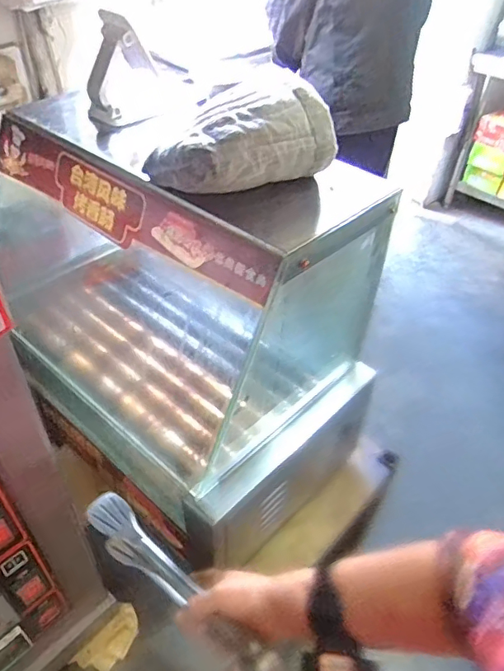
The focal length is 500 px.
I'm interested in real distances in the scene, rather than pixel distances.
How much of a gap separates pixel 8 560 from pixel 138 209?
0.378m

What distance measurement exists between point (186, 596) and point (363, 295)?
41.5 cm

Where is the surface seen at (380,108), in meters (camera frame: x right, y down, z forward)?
(0.378, -0.663, 1.568)

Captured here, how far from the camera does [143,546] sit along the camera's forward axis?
1.849 feet

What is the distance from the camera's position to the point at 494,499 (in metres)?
1.774

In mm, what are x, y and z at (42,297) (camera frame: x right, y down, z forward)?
(-354, -61, 854)

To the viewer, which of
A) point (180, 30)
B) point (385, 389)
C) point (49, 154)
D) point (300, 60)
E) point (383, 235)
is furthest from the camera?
point (385, 389)

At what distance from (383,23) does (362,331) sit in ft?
3.606

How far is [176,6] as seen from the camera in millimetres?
1790

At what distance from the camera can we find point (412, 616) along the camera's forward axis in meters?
0.408

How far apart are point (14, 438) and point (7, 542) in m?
0.111

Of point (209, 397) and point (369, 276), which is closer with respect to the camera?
point (369, 276)

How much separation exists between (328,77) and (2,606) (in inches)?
58.97

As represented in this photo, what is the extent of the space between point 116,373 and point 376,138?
125.2 centimetres

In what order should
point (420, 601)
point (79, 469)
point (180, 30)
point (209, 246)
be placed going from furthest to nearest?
point (180, 30) → point (79, 469) → point (209, 246) → point (420, 601)

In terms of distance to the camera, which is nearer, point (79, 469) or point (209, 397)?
point (209, 397)

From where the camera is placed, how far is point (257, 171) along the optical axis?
503mm

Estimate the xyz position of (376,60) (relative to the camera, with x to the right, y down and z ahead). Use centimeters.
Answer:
(34.1, -74.8, 147.1)

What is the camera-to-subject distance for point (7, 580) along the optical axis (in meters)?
0.438

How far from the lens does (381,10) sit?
1.406m

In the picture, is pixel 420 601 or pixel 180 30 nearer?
pixel 420 601

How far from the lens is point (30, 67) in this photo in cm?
109.3

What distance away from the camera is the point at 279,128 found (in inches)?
19.81
